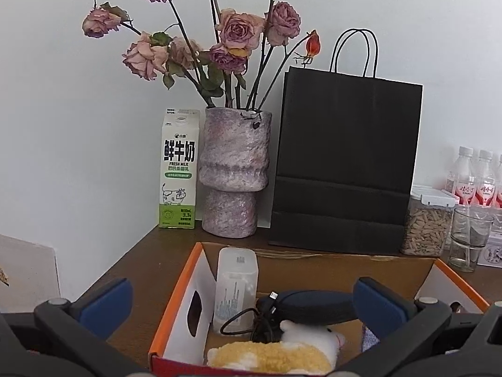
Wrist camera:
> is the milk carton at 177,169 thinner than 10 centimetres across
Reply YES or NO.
YES
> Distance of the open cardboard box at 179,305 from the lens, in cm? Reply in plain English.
Depth: 29.7 centimetres.
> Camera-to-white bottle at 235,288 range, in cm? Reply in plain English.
34.0 centimetres or so.
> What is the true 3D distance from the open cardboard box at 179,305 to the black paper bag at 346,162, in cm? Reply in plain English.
Best guess: 42.8 centimetres.
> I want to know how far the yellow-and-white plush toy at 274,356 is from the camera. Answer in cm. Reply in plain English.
Depth: 25.3 centimetres.
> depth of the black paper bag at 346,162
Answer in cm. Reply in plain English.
Maybe 61.1 centimetres.
